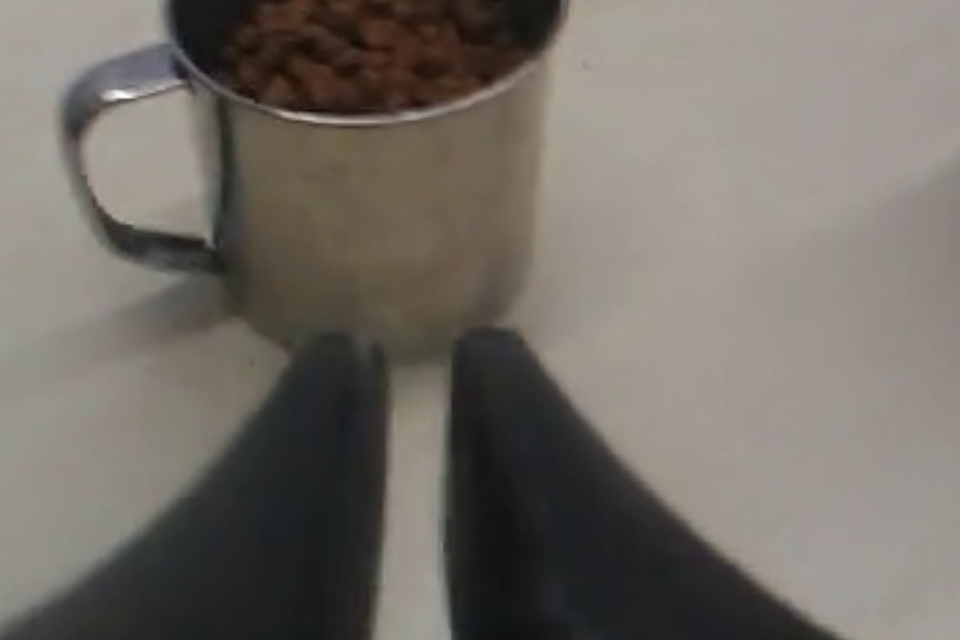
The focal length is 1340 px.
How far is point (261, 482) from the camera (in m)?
0.087
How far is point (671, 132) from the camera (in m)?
0.350
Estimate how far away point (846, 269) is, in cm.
31.5
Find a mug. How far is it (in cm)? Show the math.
Location: (378, 225)
Opposite edges: (79, 77), (542, 144)
Size in pixels = √((542 - 79)² + (144 - 77)²) = 468 px
Real size ≈ 9.3 cm
Depth = focal length × real size / size in pixels = 1340 × 9.3 / 468 = 26.6 cm
